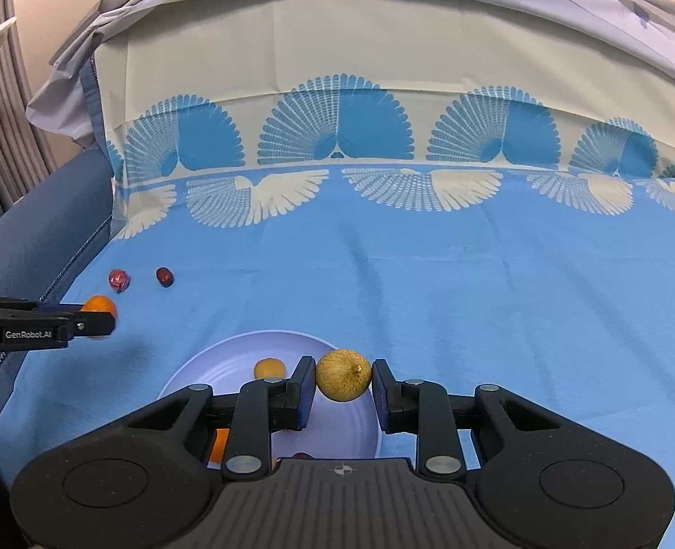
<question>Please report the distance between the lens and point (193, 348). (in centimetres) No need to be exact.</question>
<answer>34cm</answer>
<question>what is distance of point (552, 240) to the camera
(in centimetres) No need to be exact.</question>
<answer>39cm</answer>
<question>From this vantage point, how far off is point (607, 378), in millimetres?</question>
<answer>230mm</answer>
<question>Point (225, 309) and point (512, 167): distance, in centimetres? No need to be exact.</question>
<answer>54cm</answer>
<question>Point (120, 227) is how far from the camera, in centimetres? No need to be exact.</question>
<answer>59cm</answer>
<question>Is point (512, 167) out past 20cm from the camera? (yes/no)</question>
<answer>Yes</answer>
